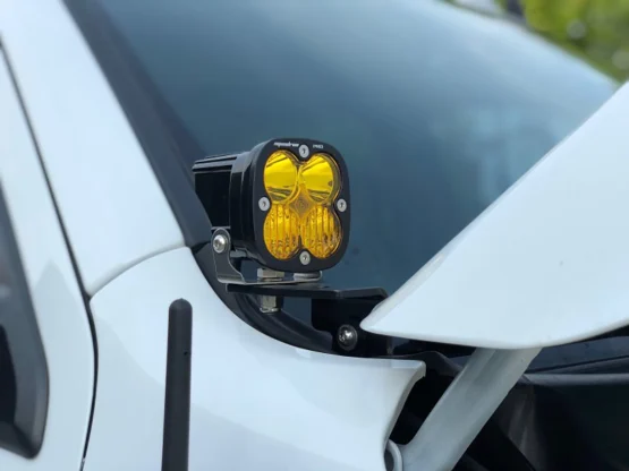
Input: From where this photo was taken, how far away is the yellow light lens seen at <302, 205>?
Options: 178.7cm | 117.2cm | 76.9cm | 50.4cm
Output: 76.9cm
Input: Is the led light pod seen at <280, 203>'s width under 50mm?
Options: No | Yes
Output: No
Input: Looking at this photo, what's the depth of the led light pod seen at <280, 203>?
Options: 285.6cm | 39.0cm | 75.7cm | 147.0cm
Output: 75.7cm
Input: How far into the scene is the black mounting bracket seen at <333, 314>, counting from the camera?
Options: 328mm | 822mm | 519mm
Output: 822mm
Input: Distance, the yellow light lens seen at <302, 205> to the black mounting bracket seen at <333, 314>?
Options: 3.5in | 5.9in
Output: 3.5in
